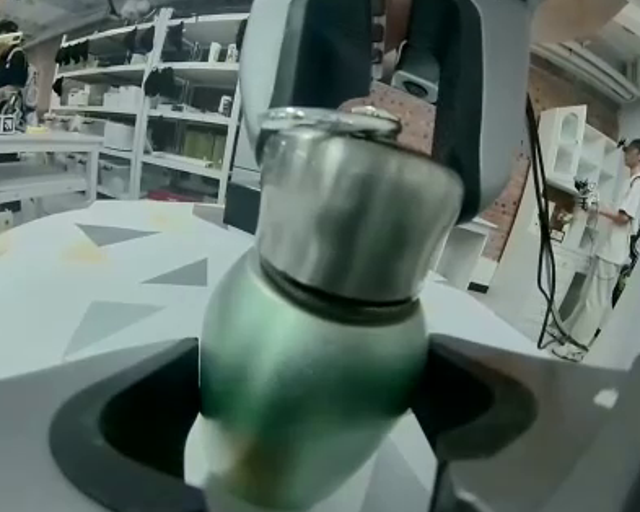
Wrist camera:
Which is nearer to the camera, would you say: the spot at column 109, row 251 or the spot at column 222, row 429? The spot at column 222, row 429.
The spot at column 101, row 79 to the spot at column 271, row 5, how far? ~3333 millimeters.
In terms of distance from the camera, by what margin does the spot at column 219, row 88 exceed the spot at column 271, row 5? ~1865 millimeters.
Depth to the spot at column 101, row 79, please. ~1640 millimeters.
Find the depth of the spot at column 487, row 39. ~55 millimeters.
